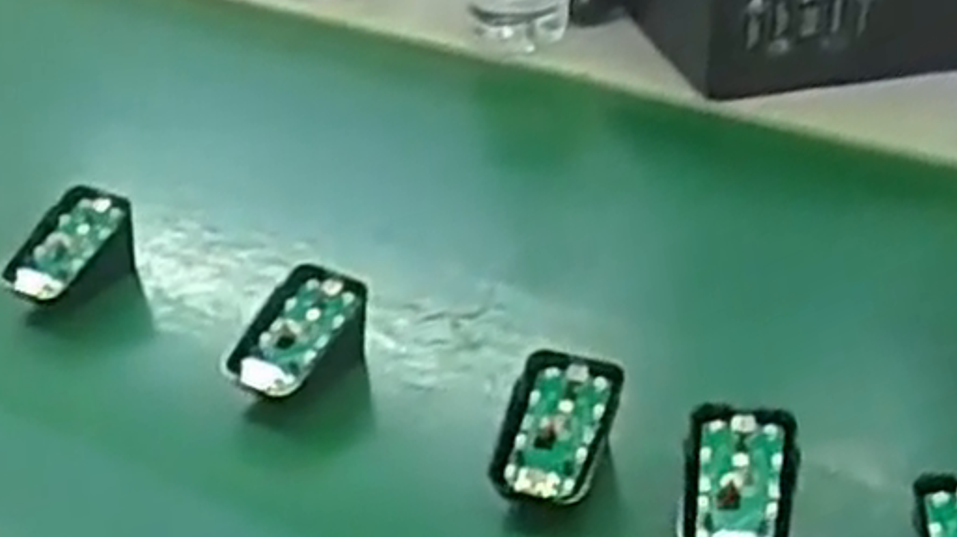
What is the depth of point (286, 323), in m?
0.64
